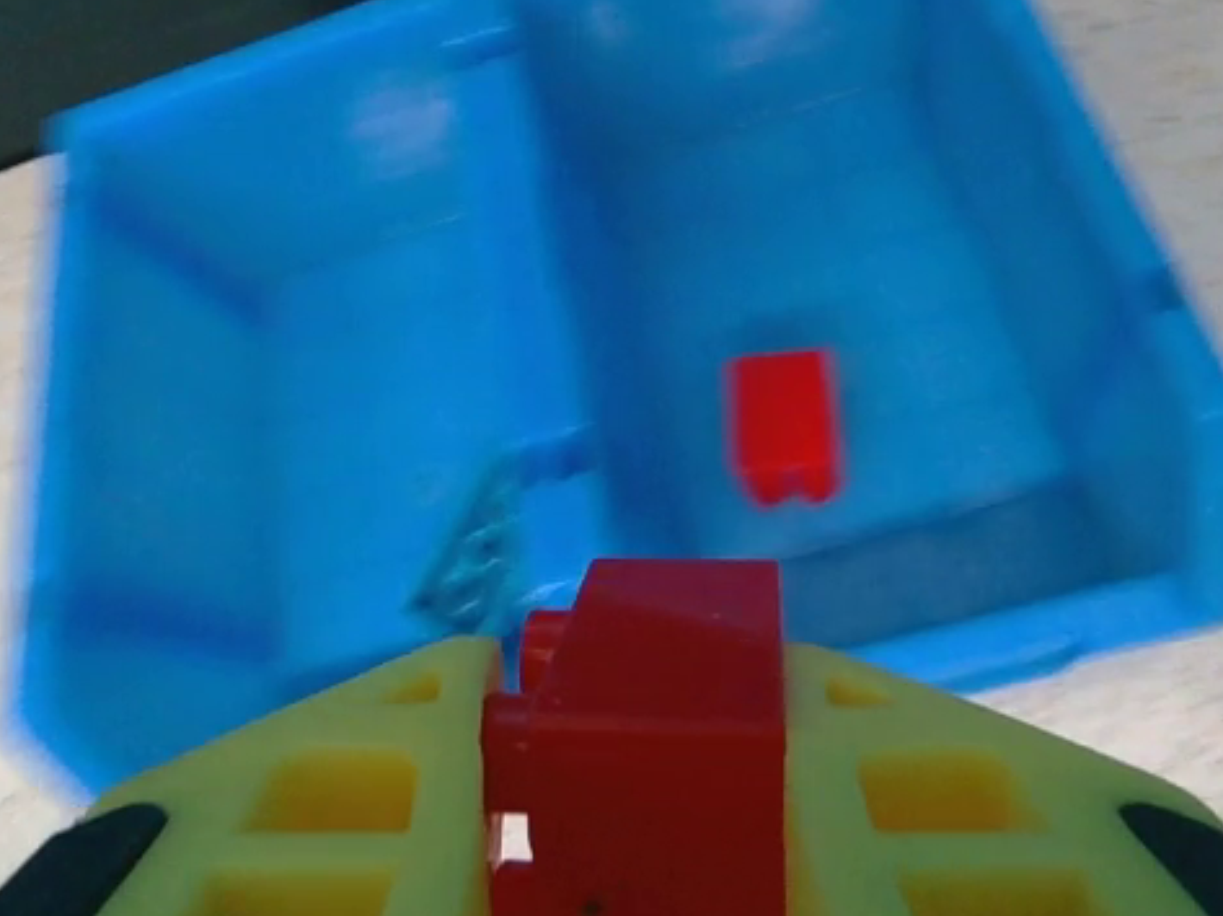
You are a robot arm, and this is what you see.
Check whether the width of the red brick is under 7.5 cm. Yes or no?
yes
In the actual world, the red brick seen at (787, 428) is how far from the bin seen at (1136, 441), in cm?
9.9 cm
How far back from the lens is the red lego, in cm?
8.1 cm
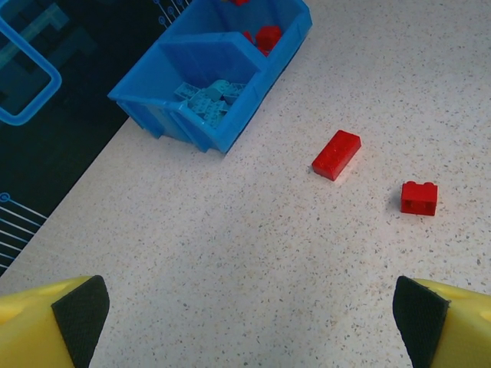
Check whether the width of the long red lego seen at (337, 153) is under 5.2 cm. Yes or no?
yes
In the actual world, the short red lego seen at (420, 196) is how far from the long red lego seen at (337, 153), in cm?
11.1 cm
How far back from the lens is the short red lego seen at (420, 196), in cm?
29.6 cm
